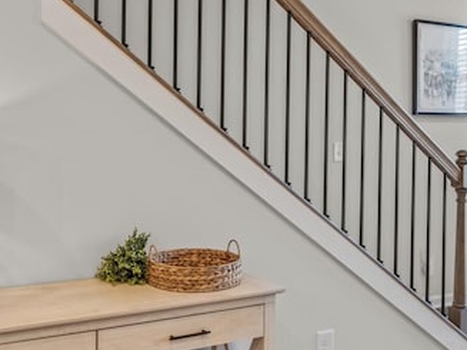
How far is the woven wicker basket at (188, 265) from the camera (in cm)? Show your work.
Opposite edges: (146, 271), (242, 263)
Actual size ≈ 30.9 cm
Size in the image = √((242 − 146)² + (271 − 263)²) = 96 px
Focal length ≈ 590 px
Depth = focal length × actual size ÷ size in the image = 590 × 30.9 ÷ 96 = 189.9 cm
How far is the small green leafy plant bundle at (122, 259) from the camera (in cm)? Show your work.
Opposite edges: (136, 227), (136, 284)
Actual size ≈ 19.0 cm
Size in the image = 284 − 227 = 57 px
Depth = focal length × actual size ÷ size in the image = 590 × 19.0 ÷ 57 = 196.7 cm
